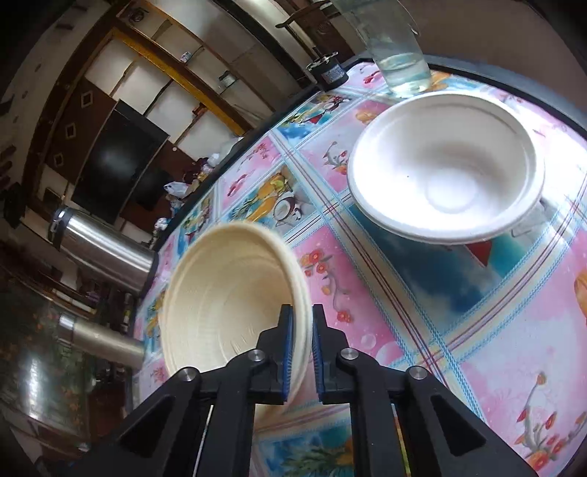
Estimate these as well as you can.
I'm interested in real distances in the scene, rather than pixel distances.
| the point at [192, 205] → the point at [117, 327] length | 159 centimeters |
| estimated depth of the point at [272, 359] | 8 centimeters |
| range to the point at [117, 327] | 127 centimeters |
| direct distance the point at [340, 297]–the point at [482, 302] | 9 centimeters |
| farther target (the point at [482, 302], the point at [192, 205]) | the point at [192, 205] |
